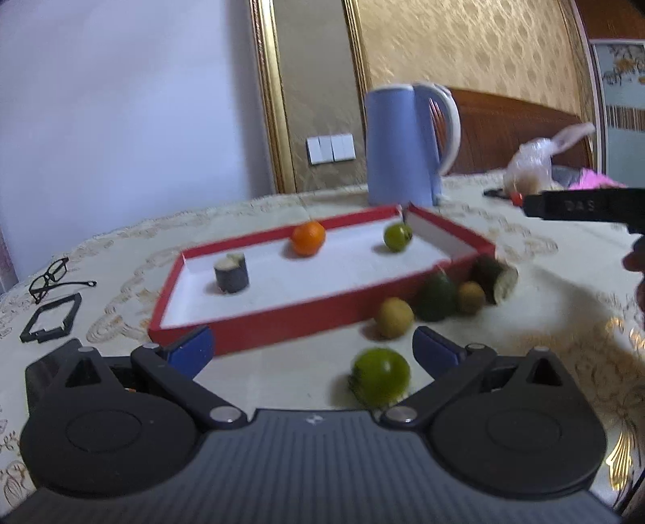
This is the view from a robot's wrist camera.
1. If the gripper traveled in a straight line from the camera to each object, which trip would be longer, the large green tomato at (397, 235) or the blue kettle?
The blue kettle.
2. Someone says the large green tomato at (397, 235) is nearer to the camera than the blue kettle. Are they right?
Yes.
